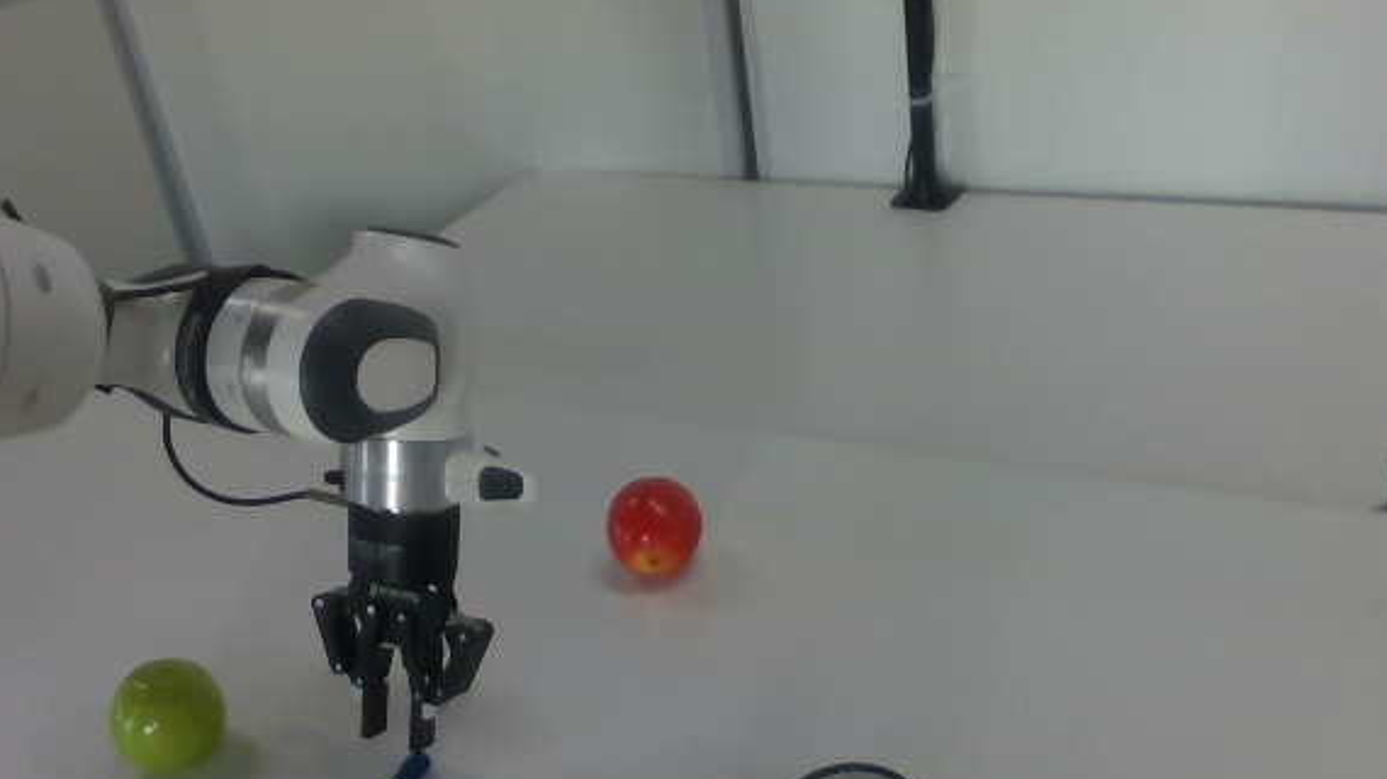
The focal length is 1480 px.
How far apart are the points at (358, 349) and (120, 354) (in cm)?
13.9
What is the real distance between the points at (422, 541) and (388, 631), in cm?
8.1
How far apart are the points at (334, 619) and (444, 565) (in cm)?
10.3
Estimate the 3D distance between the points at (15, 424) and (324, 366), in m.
0.206
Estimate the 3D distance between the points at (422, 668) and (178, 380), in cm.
25.5
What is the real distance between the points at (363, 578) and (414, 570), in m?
0.036
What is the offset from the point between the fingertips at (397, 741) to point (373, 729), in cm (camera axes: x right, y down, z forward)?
-1.8, -0.8, 0.2
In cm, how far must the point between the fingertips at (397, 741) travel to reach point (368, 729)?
2.2
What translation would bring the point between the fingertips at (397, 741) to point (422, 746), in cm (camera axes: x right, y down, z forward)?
2.0, 0.1, -1.5
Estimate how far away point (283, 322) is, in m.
0.872
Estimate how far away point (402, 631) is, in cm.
101.5
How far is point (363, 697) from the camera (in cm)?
105.1
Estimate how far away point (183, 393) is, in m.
0.913
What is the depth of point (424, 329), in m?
0.928
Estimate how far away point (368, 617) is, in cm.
102.5
